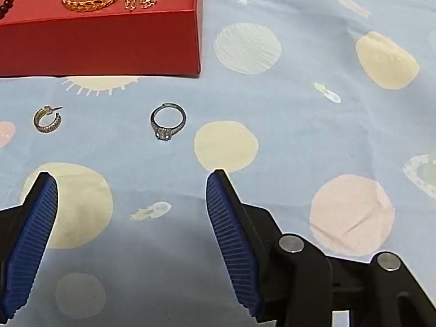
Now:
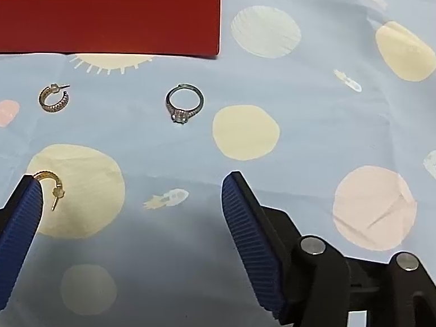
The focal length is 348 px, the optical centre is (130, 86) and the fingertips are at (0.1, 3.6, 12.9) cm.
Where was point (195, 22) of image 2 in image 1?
[178, 42]
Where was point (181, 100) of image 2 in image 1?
[164, 118]
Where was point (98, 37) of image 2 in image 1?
[87, 60]
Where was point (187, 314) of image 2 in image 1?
[172, 317]
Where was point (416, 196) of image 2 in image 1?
[394, 202]
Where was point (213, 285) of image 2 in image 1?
[196, 291]
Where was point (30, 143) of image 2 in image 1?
[26, 162]
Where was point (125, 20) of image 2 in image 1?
[111, 44]
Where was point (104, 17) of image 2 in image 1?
[91, 42]
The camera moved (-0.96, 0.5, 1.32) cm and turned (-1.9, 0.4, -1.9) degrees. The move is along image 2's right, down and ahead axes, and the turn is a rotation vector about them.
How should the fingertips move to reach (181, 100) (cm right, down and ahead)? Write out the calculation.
In image 1: (164, 118)
Lens distortion: small
Without the rotation = (164, 118) rotated by (1.9, -0.4, 1.9) degrees = (161, 107)
Shift in x = 161 − 181 = -20 px
Pixels from centre = 161 − 130 = 31 px
Depth = (focal length × move right − pixels from centre × move ahead) ÷ shift = (348 × (-0.96) − 31 × 1.32) ÷ (-20) = (-334.08 − 40.92) ÷ (-20) = -375 ÷ (-20) = 18.8 cm
Right of the camera = (x − centre x) × depth ÷ focal length = (181 − 130) × 18.8 ÷ 348 = 2.8 cm
Down from the camera = (y − centre y) × depth ÷ focal length = (100 − 86) × 18.8 ÷ 348 = 0.8 cm
Offset = (right, down, depth) − fingertips = (2.8, 0.8, 18.8) − (0.1, 3.6, 12.9) = (2.7, -2.8, 5.9) cm
Would closing now pinch that exact spot? no
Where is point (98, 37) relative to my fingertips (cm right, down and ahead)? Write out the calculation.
In image 1: (87, 60)
Lens distortion: small
Without the rotation = (87, 60) rotated by (1.9, -0.4, 1.9) degrees = (85, 47)
Shift in x = 85 − 98 = -13 px
Pixels from centre = 85 − 130 = -45 px
Depth = (focal length × move right − pixels from centre × move ahead) ÷ shift = (348 × (-0.96) − (-45) × 1.32) ÷ (-13) = (-334.08 − (-59.4)) ÷ (-13) = -274.68 ÷ (-13) = 21.1 cm
Right of the camera = (x − centre x) × depth ÷ focal length = (98 − 130) × 21.1 ÷ 348 = -1.9 cm
Down from the camera = (y − centre y) × depth ÷ focal length = (37 − 86) × 21.1 ÷ 348 = -3.0 cm
Offset = (right, down, depth) − fingertips = (-1.9, -3.0, 21.1) − (0.1, 3.6, 12.9) = (-2.0, -6.6, 8.2) cm
Would closing now pinch that exact spot? no
